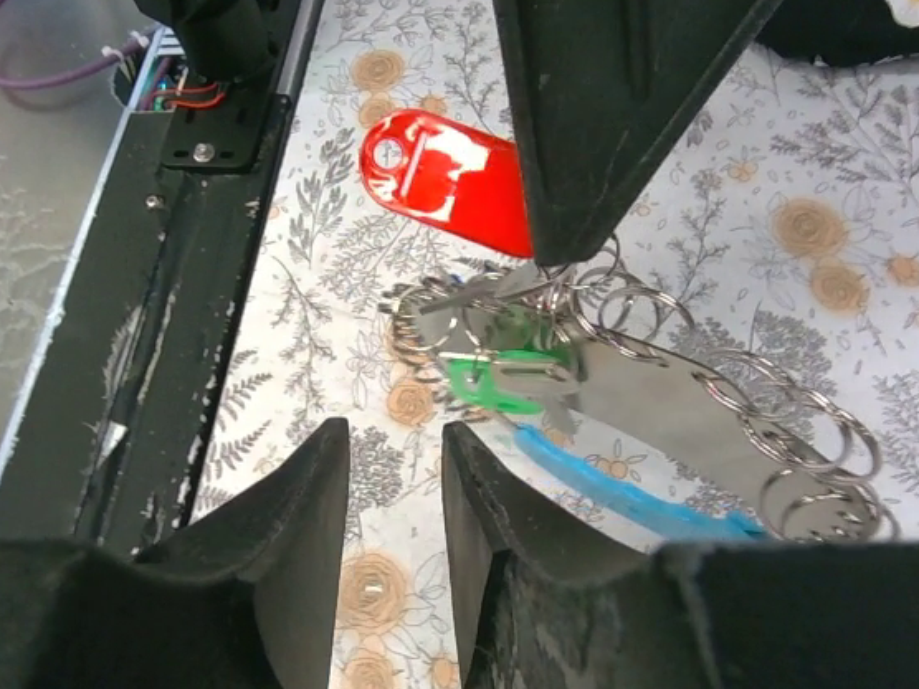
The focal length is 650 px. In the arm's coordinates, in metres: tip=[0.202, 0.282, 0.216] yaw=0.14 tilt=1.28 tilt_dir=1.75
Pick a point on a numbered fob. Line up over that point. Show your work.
Numbered fob: at (433, 171)
Spot straight below the gripper: (456, 547)
Error right in the picture ≈ 0.013 m (measured in the arm's xy plane; from this camera angle, the point appears left of the landing spot)
Error up in the picture ≈ 0.050 m
Picture right, in the arm's axes = (cos(yaw), sin(yaw)) = (cos(0.14), sin(0.14)) = (0.990, 0.140)
Picture up, in the arm's axes = (-sin(yaw), cos(yaw)) = (-0.140, 0.990)
Move = error right · picture right + error up · picture up = 0.013 · (0.990, 0.140) + 0.050 · (-0.140, 0.990) = (0.006, 0.051) m
Goal = tip + move = (0.202, 0.282) + (0.006, 0.051) = (0.208, 0.333) m
Distance to move = √(0.006² + 0.051²) = 0.051 m
Lined up to begin with (within 0.02 m)? 0.051 ≥ 0.02, so no
